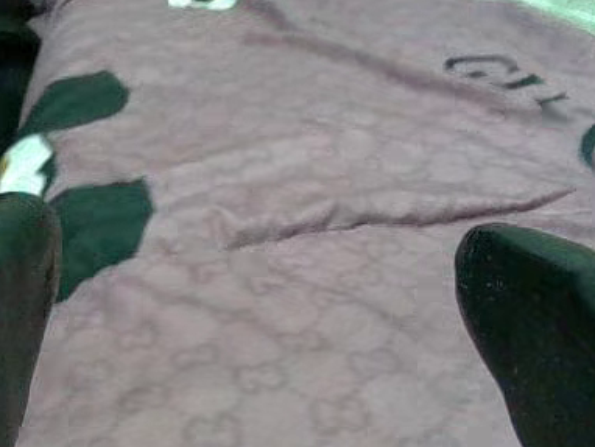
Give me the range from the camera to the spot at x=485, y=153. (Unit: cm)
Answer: Roughly 34.9 cm
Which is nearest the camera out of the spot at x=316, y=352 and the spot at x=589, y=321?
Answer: The spot at x=589, y=321
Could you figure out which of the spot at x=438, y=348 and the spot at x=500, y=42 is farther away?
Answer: The spot at x=500, y=42
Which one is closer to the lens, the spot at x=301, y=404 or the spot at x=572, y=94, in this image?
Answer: The spot at x=301, y=404
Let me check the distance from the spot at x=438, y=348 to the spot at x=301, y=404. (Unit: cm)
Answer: Roughly 5.5 cm
